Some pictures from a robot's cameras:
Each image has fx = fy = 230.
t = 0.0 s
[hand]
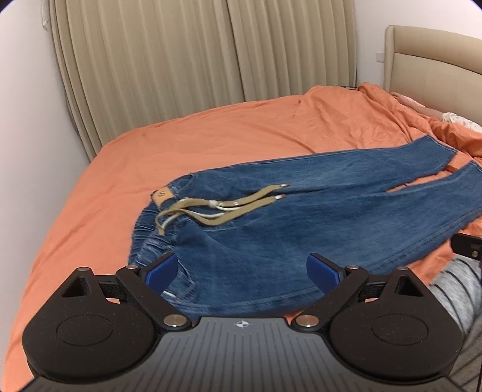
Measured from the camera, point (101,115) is 126.8 cm away.
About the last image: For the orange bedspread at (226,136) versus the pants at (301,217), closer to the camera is the pants.
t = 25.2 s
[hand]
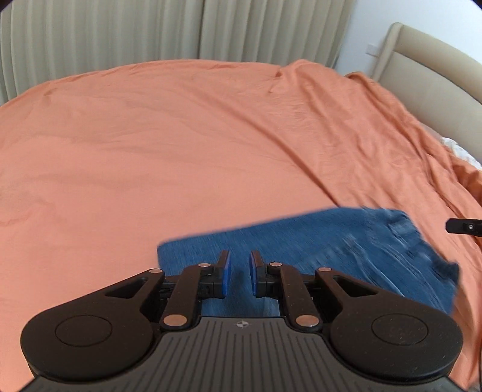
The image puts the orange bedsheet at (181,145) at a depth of 32.7 cm.
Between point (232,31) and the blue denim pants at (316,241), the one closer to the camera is the blue denim pants at (316,241).
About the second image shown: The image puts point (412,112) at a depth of 96.2 cm.
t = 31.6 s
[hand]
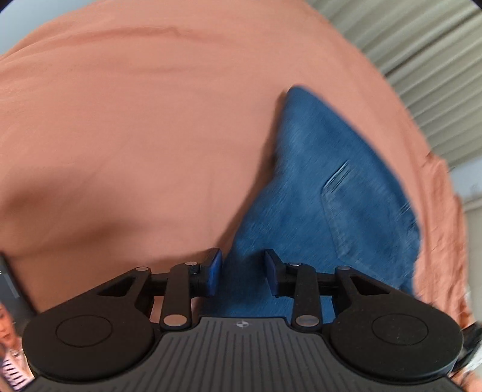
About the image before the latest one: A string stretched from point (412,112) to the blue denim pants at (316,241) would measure 134.4 cm.
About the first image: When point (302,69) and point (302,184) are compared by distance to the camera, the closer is point (302,184).
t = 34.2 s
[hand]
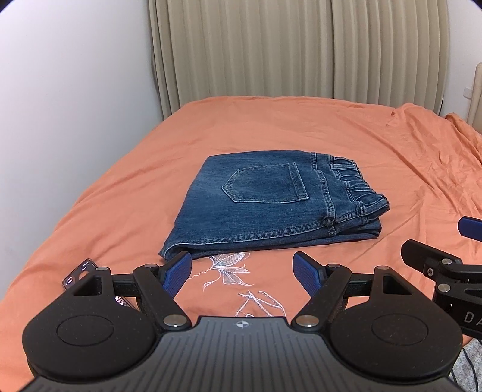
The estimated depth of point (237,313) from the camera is 21.6 cm.
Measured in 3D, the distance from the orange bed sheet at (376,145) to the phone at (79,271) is 73.5 cm.
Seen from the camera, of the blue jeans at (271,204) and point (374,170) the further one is point (374,170).
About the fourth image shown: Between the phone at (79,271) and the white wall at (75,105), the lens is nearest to the phone.
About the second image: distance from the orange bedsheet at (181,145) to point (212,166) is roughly 6.7 cm
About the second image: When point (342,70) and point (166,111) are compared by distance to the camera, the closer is point (166,111).
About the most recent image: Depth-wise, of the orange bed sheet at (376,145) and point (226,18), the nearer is the orange bed sheet at (376,145).
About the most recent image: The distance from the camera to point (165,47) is 111.5 cm.
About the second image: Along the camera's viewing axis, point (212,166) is 30.5 cm out.
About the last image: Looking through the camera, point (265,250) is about 28.6 cm away.
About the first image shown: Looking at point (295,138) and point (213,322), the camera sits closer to point (213,322).
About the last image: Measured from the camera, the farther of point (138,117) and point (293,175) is point (138,117).
